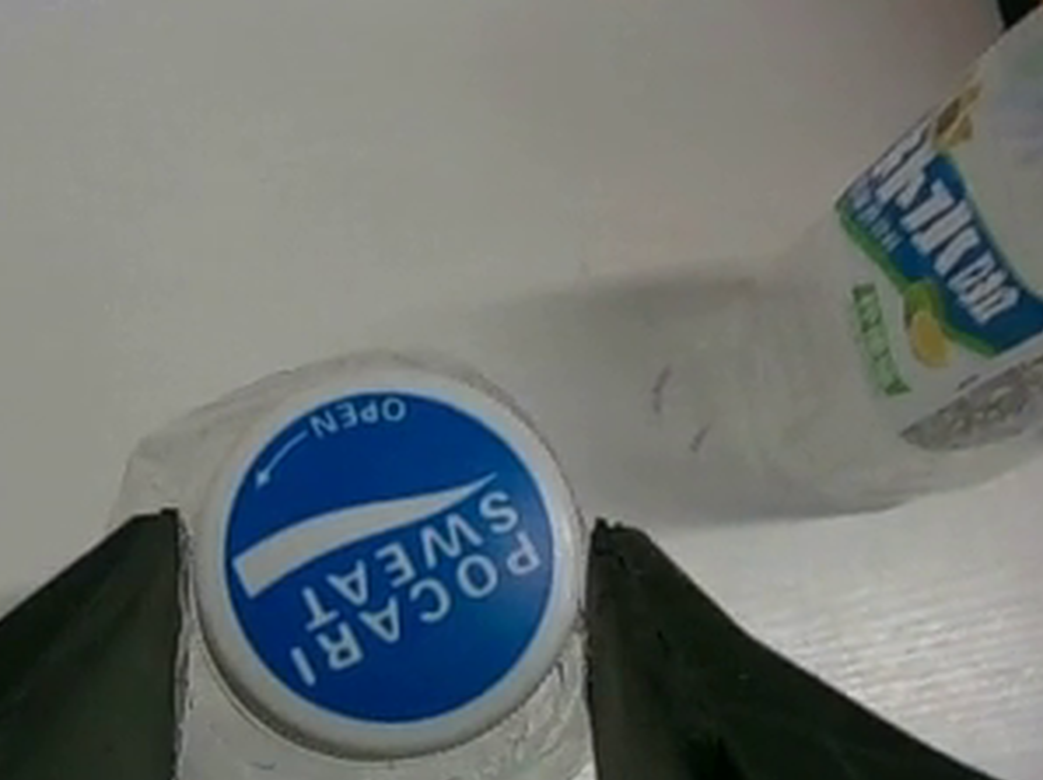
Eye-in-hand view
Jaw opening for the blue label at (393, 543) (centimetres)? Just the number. 3.2
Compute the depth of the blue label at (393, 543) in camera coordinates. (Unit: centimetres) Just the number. 13.3
